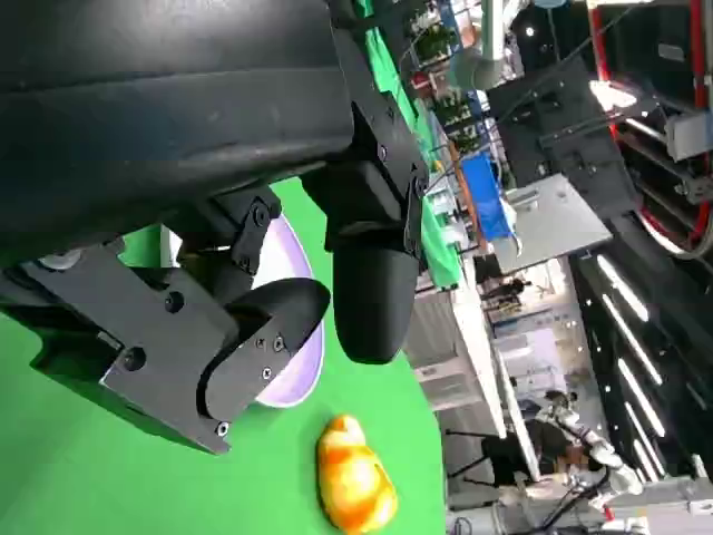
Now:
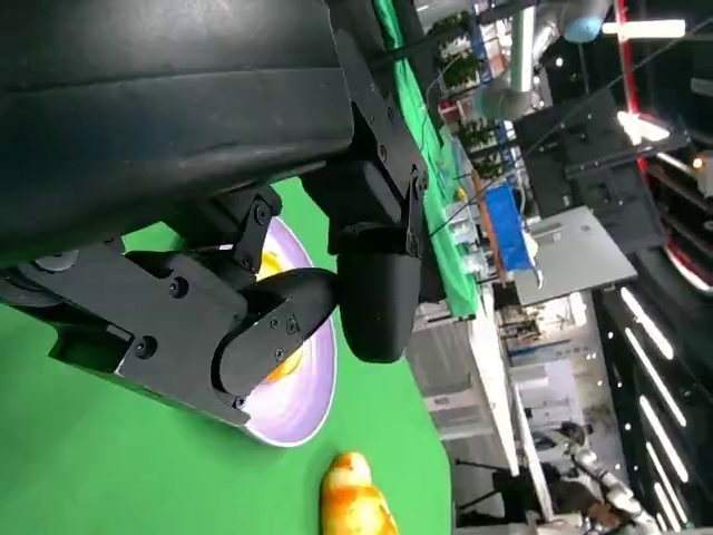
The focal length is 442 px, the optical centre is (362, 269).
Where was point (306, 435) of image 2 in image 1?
[299, 397]
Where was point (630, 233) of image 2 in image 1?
[604, 199]
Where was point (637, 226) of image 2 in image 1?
[611, 192]
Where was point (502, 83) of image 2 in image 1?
[474, 52]
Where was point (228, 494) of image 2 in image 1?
[225, 456]
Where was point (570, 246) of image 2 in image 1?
[547, 214]
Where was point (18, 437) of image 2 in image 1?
[5, 400]
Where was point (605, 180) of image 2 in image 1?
[579, 147]
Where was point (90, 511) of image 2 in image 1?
[87, 471]
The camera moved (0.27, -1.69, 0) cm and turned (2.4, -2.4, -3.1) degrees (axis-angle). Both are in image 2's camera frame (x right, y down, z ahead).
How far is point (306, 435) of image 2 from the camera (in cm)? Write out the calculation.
Same point in image 1: (299, 397)
Lens distortion: small
With the camera's turn undone = (299, 397) rotated by (-2.4, 2.4, 3.1) degrees = (310, 413)
Shift in y = 413 - 435 = -22 px
Pixels from centre = 413 - 269 = 144 px
Depth = (focal length * move down - pixels from centre * move ahead) / shift = (442 * (-1.69) - 144 * 0) / (-22) = (-746.98 - 0) / (-22) = -746.98 / (-22) = 34.0 cm
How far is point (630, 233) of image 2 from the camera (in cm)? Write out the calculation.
Same point in image 1: (604, 199)
Lens distortion: small
With the camera's turn undone = (604, 199) rotated by (-2.4, 2.4, 3.1) degrees = (630, 230)
Shift in y = 230 - 233 = -3 px, too small to triangulate
Estimated depth ~ 230.9 cm
